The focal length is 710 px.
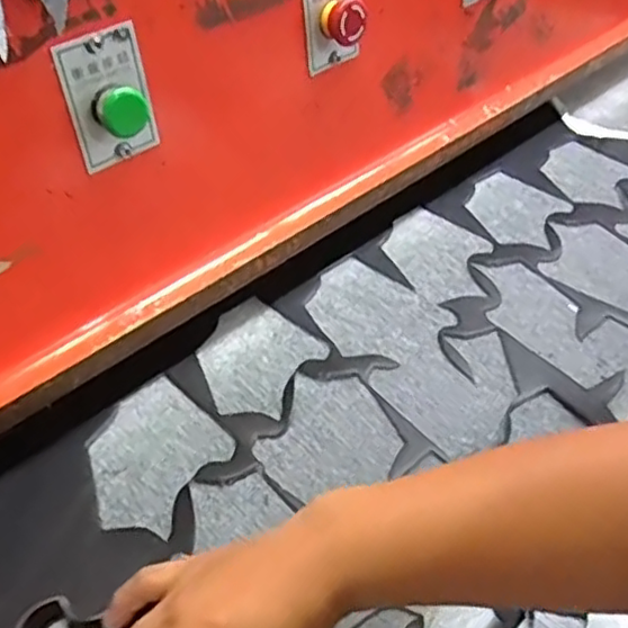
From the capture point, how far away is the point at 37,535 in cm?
50.0

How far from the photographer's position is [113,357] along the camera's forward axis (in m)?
0.55

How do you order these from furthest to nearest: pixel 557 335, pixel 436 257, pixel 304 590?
pixel 436 257 → pixel 557 335 → pixel 304 590

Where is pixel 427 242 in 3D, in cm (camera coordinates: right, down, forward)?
(11.6, -7.5, 72.8)

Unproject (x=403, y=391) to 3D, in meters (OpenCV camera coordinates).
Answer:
(0.072, 0.062, 0.580)

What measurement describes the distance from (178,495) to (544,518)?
0.27 meters

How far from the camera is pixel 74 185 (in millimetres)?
484

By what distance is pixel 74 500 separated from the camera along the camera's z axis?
0.52 metres

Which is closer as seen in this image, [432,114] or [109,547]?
[109,547]

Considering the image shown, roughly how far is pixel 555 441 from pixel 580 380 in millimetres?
253

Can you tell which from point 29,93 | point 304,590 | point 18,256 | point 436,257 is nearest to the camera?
point 304,590

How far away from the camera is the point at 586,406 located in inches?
21.54

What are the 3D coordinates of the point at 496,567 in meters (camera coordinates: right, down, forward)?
(0.084, 0.117, 0.336)

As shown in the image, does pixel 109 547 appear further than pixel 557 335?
No

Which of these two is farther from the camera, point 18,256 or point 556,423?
point 556,423

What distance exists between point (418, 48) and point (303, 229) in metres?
0.21

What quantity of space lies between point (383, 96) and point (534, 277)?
0.749 ft

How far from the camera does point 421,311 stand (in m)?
0.65

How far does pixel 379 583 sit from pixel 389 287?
37.1cm

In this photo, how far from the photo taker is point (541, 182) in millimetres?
797

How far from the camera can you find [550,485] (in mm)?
327

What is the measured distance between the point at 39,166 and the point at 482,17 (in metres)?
0.48

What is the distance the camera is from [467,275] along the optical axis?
2.245ft
